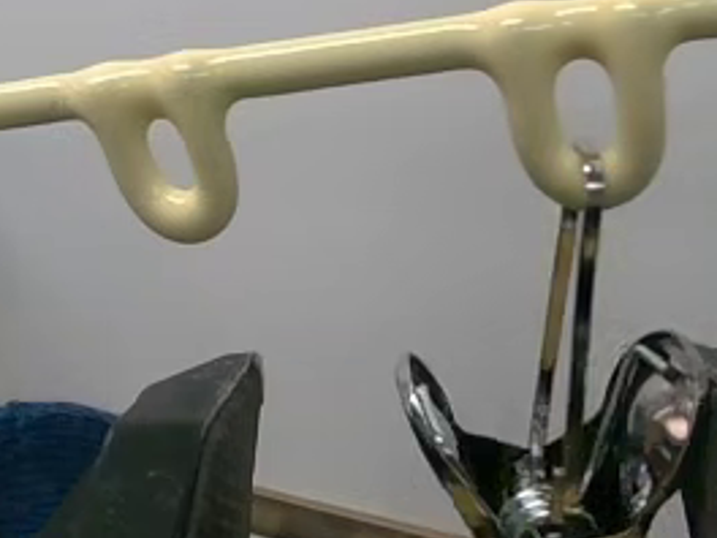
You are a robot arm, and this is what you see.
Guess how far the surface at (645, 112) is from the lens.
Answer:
about 4.1 in
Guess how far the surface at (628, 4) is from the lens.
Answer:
about 3.8 in
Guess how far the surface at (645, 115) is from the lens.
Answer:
about 4.1 in
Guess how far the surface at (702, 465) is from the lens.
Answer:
about 3.8 in
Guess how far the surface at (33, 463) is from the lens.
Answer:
about 5.5 in
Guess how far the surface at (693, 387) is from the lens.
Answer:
about 3.8 in
